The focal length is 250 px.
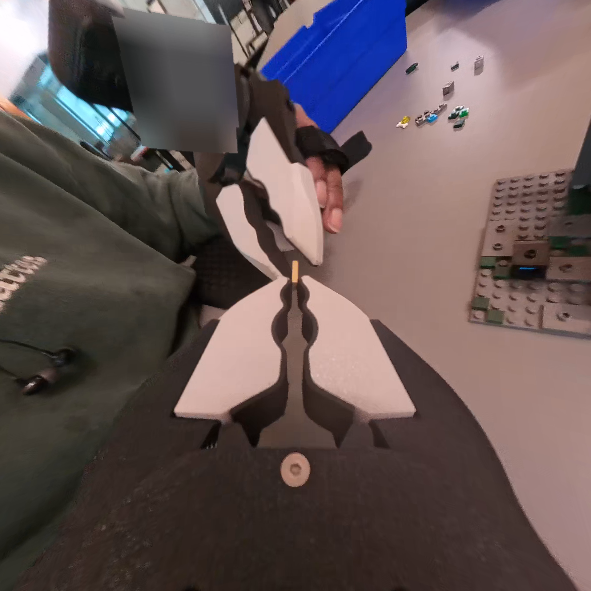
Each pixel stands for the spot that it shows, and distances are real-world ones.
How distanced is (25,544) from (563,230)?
1.298 ft

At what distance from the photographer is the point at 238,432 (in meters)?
0.06

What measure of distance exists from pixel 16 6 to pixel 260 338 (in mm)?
6766

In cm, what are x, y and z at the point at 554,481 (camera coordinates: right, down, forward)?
(11.5, 8.2, 11.0)

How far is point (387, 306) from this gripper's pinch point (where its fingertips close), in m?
0.09

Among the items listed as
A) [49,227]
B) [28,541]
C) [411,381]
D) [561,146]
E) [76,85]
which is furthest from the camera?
[49,227]

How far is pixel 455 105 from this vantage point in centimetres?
28.2

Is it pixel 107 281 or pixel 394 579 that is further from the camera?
pixel 107 281

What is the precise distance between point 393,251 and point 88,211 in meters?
0.32

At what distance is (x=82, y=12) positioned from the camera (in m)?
0.11

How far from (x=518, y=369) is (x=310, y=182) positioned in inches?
6.13

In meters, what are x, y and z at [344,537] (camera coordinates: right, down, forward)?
(0.008, 0.040, 0.041)

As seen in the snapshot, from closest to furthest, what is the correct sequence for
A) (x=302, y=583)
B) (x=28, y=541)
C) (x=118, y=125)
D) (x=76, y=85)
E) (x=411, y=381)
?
(x=302, y=583), (x=411, y=381), (x=76, y=85), (x=28, y=541), (x=118, y=125)

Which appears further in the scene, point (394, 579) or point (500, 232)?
point (500, 232)

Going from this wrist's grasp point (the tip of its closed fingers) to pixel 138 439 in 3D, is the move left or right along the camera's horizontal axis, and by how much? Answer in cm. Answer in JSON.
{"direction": "left", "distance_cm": 3.7}

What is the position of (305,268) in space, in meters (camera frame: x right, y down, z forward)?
(0.011, -0.030, 0.272)

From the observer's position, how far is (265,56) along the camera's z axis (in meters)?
0.83

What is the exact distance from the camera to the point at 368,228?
25.3cm

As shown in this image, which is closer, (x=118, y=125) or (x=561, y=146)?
(x=561, y=146)

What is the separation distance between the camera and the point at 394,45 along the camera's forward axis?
0.40m

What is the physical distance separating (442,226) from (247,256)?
165 millimetres

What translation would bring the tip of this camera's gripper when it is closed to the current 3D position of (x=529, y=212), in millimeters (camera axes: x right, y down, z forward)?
(164, -50, 30)

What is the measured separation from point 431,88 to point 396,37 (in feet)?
0.52

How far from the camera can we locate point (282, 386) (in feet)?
0.23

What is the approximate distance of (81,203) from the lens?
0.27m

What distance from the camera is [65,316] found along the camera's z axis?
19.9 cm

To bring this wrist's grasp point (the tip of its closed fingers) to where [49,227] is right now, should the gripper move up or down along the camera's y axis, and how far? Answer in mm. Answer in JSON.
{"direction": "up", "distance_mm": 56}
